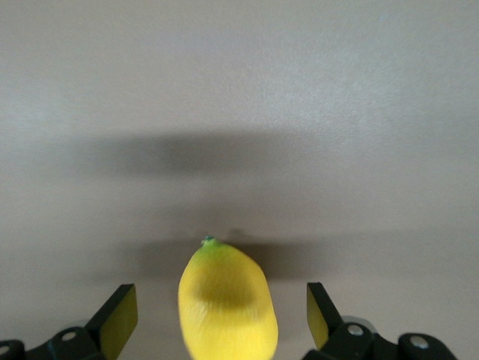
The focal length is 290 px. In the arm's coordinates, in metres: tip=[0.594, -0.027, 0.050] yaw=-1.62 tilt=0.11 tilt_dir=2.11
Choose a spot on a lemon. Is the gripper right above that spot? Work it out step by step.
Lemon: at (228, 322)
Going straight down, the gripper lands at: (223, 282)
Error right in the image ≈ 0.005 m
Error up in the image ≈ -0.017 m
Image right, in the arm's axes = (cos(yaw), sin(yaw)) = (cos(-1.62), sin(-1.62)) = (-0.049, -0.999)
Image up, in the arm's axes = (-sin(yaw), cos(yaw)) = (0.999, -0.049)
Move = error right × image right + error up × image up = 0.005 × (-0.049, -0.999) + (-0.017) × (0.999, -0.049) = (-0.017, -0.004) m
Target = tip + move = (0.594, -0.027) + (-0.017, -0.004) = (0.577, -0.031) m
Distance to move = √((-0.017)² + (-0.004)²) = 0.017 m
Lined up (within 0.02 m)? 0.017 < 0.02, so yes
